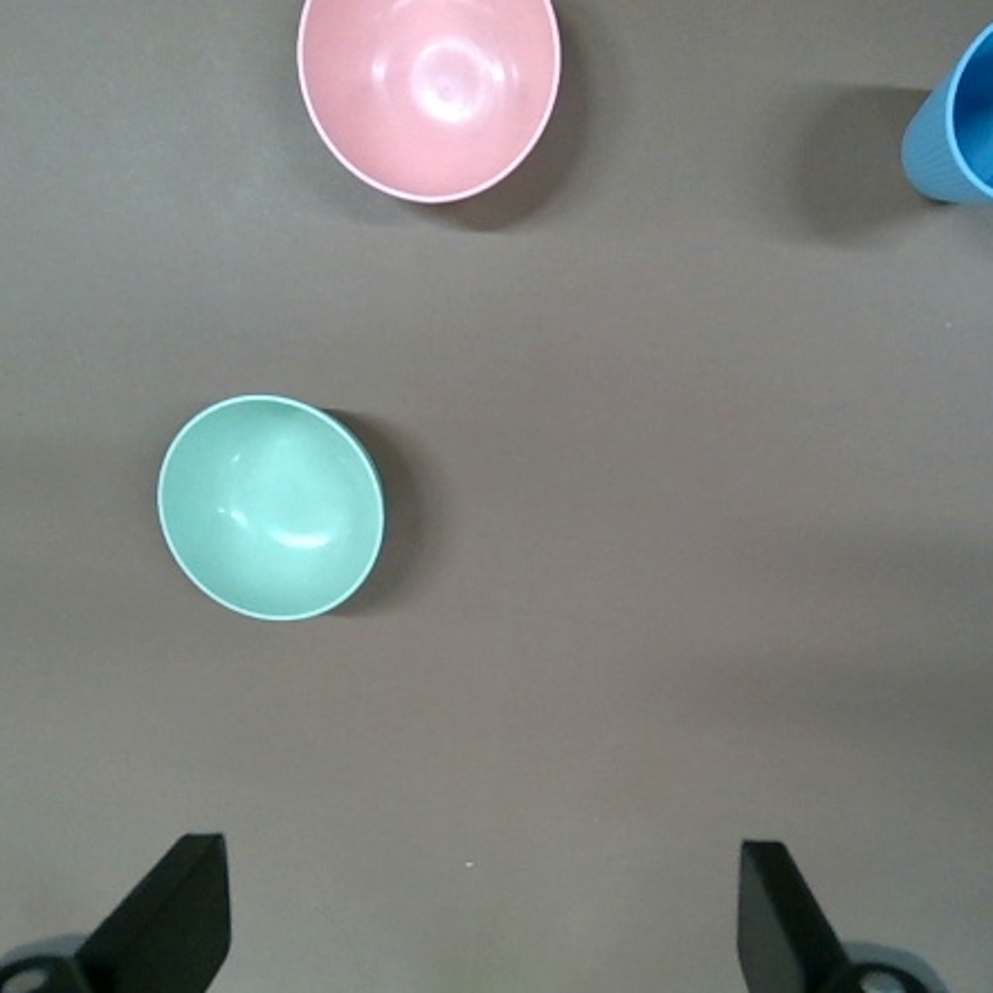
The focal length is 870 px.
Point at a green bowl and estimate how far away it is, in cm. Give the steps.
Position in the image: (270, 495)
Opposite edges: (160, 507), (383, 507)
Apparent size = 383 - 160 = 223 px
True size ≈ 13.2 cm
Distance = focal length * true size / apparent size = 870 * 13.2 / 223 = 51.5 cm
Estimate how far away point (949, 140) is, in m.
0.387
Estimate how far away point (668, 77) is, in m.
0.481
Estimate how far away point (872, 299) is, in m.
0.504
